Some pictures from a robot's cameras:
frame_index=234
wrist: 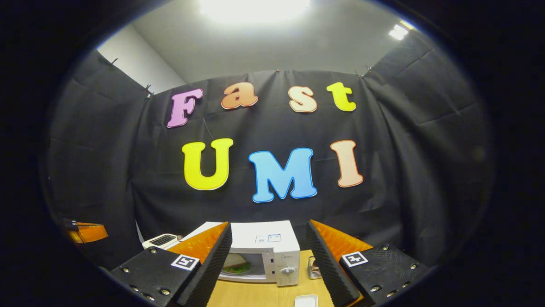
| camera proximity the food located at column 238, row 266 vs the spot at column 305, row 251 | food located at column 238, row 266 |
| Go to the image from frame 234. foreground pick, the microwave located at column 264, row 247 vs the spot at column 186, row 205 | microwave located at column 264, row 247 |
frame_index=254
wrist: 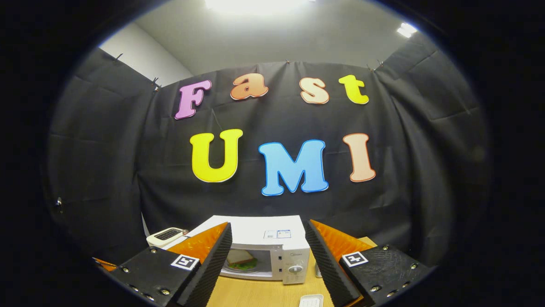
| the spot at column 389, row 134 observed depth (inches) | 28.2 |
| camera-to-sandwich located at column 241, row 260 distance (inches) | 17.1 |
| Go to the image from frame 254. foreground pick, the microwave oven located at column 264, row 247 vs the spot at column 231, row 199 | microwave oven located at column 264, row 247 |
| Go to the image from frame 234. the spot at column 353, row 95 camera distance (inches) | 35.4 |
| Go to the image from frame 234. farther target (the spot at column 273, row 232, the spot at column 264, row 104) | spot at column 264, row 104 |
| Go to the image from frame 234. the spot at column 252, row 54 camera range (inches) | 62.6 |
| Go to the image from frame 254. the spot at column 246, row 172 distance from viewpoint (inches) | 29.5 |
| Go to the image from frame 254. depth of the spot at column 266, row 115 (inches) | 31.4 |
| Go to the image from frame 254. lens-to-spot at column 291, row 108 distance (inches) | 31.7 |
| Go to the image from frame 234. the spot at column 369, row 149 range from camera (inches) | 31.6 |
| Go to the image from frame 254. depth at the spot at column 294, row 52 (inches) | 61.9 |
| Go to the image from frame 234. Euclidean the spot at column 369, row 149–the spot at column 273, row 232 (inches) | 30.9 |
